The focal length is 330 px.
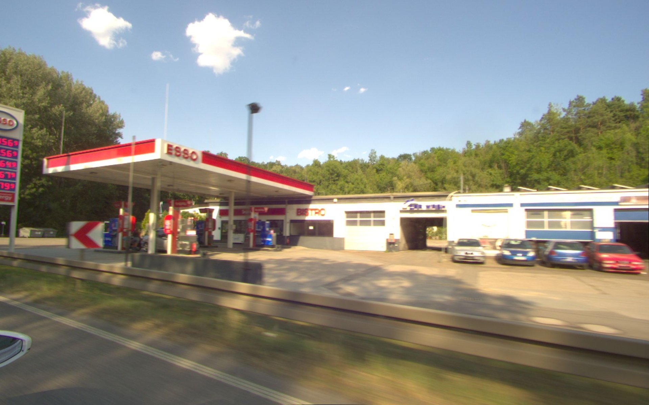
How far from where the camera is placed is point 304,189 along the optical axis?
27.6 metres

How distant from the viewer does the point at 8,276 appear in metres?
7.77

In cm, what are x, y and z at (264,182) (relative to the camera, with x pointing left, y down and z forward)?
(412, -174, 2269)

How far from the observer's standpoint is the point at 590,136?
75941 mm

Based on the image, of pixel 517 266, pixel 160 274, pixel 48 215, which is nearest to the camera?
pixel 160 274

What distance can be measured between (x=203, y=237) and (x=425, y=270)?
18.9m

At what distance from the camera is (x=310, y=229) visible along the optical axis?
95.4ft

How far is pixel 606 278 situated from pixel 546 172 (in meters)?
61.7

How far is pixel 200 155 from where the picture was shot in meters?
17.6

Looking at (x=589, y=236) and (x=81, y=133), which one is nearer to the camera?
(x=589, y=236)

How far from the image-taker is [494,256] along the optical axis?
74.3 ft

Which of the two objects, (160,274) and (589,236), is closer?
(160,274)

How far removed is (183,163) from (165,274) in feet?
25.0

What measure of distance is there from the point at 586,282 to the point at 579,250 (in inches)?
163

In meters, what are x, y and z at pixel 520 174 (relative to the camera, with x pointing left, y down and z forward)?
(-40.97, -6.86, 69.43)

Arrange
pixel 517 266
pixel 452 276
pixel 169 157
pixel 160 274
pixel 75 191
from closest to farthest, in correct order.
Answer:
pixel 160 274 < pixel 452 276 < pixel 169 157 < pixel 517 266 < pixel 75 191

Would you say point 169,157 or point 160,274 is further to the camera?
point 169,157

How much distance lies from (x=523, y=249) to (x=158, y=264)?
58.6ft

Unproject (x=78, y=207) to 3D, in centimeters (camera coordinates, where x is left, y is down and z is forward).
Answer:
(5053, -24, 6806)

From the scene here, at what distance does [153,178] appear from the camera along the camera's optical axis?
818 inches

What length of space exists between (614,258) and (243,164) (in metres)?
20.2

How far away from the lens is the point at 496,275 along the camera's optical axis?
1521 cm

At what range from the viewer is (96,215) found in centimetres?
7942
